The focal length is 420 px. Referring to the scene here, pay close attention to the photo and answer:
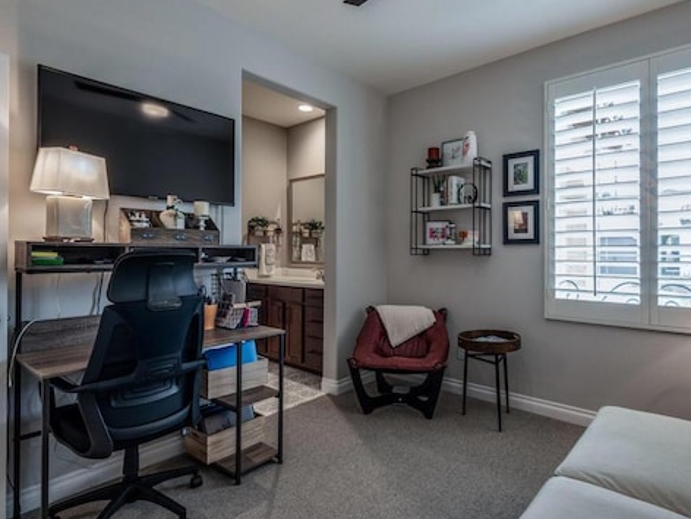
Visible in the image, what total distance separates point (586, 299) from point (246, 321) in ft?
7.42

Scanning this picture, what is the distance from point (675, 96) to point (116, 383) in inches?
130

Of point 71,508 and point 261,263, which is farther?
point 261,263

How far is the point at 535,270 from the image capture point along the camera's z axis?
9.99 feet

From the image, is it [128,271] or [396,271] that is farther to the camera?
[396,271]

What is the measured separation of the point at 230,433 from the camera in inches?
97.8

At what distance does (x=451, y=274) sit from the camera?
3603mm

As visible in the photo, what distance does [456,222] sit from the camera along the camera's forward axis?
11.7 feet

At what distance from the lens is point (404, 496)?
211cm

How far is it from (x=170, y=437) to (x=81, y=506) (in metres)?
0.52

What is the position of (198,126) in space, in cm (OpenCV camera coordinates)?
(-89, -82, 267)

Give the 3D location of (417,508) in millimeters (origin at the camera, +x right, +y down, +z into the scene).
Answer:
(355, 1182, 2007)

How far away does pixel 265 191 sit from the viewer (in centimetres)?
508

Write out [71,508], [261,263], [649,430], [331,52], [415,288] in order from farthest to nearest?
[261,263]
[415,288]
[331,52]
[71,508]
[649,430]

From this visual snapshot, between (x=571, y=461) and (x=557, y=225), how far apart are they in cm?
187

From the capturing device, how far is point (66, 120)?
2.16 m

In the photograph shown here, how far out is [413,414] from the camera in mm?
3120

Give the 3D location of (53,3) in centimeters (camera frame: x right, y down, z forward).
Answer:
(-141, -125, 217)

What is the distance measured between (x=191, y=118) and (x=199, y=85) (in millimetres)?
252

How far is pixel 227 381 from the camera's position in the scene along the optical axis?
2.44 m

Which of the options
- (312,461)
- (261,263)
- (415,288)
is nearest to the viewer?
(312,461)

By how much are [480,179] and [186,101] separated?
2.22 metres

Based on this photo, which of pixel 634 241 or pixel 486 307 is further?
pixel 486 307
